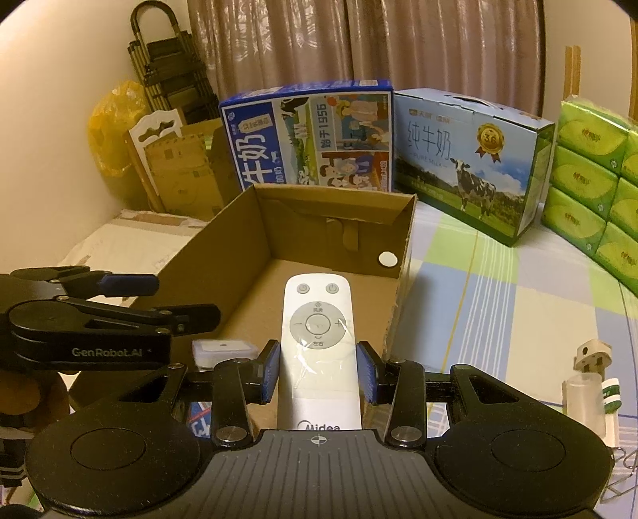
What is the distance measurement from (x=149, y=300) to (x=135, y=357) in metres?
0.155

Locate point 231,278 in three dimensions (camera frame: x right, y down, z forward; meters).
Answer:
(-0.109, 0.003, 0.369)

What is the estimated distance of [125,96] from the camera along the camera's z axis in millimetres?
1041

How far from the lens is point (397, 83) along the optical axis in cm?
112.5

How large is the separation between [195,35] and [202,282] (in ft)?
6.439

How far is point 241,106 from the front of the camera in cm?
41.5

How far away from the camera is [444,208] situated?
1.620 ft

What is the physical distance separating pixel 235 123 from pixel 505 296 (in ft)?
1.604

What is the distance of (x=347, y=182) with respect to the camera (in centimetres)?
49.1

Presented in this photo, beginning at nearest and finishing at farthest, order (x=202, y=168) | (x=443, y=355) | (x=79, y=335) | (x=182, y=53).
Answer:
(x=79, y=335) → (x=443, y=355) → (x=202, y=168) → (x=182, y=53)

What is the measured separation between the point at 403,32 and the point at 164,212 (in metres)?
1.403

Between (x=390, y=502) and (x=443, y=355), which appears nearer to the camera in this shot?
(x=390, y=502)

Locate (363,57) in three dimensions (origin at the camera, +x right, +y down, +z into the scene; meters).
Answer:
(0.202, -0.961, 1.044)

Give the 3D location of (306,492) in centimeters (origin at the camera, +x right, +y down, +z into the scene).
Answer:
(-0.2, 3.6, 4.1)

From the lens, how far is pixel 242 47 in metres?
1.286

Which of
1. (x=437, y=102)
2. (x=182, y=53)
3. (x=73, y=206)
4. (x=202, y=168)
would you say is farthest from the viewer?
(x=182, y=53)

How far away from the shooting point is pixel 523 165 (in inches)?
12.74

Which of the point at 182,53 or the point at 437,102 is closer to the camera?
the point at 437,102

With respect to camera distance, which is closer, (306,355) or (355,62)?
(306,355)

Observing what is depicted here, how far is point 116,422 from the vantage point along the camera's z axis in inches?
1.95

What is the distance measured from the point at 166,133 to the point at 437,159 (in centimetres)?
132.4

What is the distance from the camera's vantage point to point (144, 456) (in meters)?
0.042

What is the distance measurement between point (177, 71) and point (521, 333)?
6.532 ft
